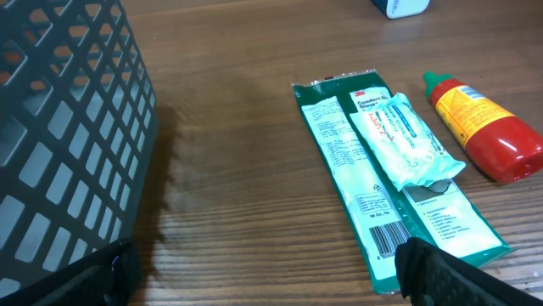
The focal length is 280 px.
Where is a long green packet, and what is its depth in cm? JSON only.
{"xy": [430, 212], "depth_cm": 28.3}
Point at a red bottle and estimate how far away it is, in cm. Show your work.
Location: (501, 141)
Edge pixels: (463, 147), (496, 104)
Apparent size = √((496 − 463)² + (147 − 104)²) = 54 px
Real size ≈ 5.8 cm
Distance from the camera = focal length × real size / apparent size = 280 × 5.8 / 54 = 30.1 cm
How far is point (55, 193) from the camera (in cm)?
17.8
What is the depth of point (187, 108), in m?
0.42
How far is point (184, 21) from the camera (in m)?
0.58
